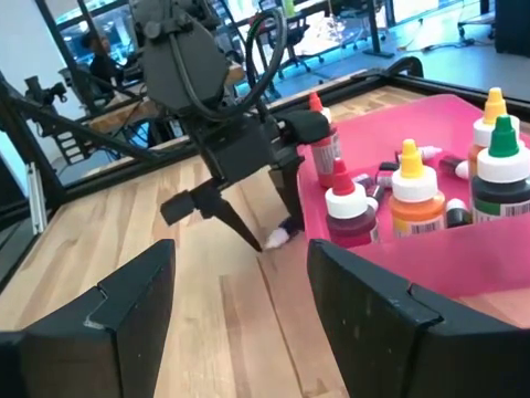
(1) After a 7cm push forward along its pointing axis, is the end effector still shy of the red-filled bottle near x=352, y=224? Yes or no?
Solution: yes
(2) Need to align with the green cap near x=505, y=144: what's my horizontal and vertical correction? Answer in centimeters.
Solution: right by 17.9cm and up by 0.8cm
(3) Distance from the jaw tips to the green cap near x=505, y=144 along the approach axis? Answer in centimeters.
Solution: approximately 13.6cm
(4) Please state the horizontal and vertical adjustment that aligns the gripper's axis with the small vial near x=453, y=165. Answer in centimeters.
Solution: right by 23.8cm and down by 4.2cm
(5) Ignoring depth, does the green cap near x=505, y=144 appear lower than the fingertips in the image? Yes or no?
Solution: no
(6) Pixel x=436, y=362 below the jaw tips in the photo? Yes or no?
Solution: yes
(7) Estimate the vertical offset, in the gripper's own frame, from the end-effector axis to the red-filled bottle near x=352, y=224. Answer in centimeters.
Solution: down by 6.1cm
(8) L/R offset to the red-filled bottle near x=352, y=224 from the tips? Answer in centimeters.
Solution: right by 9.6cm
